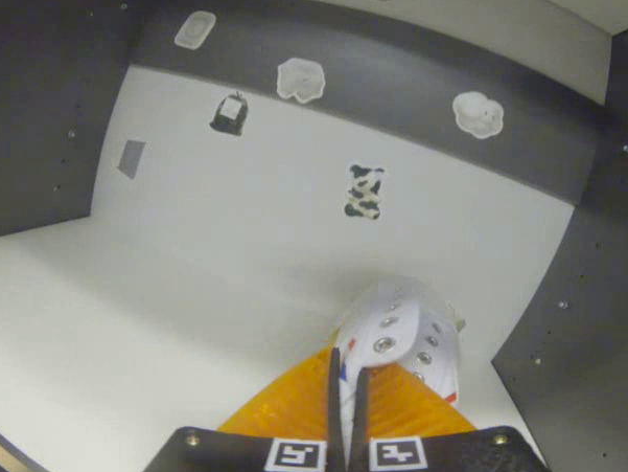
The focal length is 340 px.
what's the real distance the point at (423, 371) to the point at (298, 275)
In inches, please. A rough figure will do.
8 inches.

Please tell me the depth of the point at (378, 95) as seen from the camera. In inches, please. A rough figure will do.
10 inches.

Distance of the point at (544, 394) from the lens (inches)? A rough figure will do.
7 inches.

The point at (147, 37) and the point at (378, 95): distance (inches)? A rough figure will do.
11 inches.

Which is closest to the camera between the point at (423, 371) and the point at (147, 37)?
The point at (423, 371).

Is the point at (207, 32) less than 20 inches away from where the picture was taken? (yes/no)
Yes.

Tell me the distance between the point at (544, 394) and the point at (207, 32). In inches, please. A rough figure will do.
19 inches.

